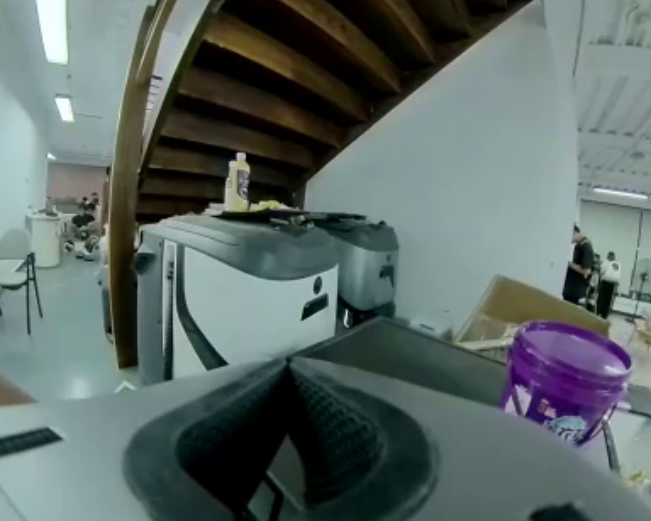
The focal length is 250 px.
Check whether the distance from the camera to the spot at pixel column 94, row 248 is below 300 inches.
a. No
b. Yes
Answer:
b.
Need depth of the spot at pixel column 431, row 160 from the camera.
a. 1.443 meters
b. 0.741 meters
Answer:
a.
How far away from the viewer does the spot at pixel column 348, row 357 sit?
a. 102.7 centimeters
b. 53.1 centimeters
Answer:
b.
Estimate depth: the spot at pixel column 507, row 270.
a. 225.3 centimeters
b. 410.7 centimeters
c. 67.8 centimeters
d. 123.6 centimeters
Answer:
d.
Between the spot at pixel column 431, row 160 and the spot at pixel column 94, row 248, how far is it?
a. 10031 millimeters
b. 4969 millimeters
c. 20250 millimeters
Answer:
b.
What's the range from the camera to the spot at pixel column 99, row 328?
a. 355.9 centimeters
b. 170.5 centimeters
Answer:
b.
